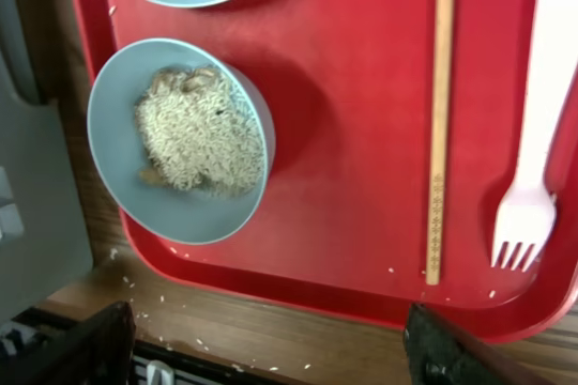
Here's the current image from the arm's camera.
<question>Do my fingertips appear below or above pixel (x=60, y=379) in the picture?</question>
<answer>above</answer>
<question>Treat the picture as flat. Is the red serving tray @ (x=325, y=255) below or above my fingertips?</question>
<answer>above</answer>
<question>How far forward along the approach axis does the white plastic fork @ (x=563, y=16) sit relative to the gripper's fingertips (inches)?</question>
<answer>3.8in</answer>
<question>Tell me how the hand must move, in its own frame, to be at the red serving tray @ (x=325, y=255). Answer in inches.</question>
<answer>right 1.5in, down 2.7in, forward 5.2in</answer>
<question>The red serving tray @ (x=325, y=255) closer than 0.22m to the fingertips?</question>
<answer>yes</answer>
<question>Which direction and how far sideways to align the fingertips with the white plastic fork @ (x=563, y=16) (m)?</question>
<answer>right 0.127m</answer>
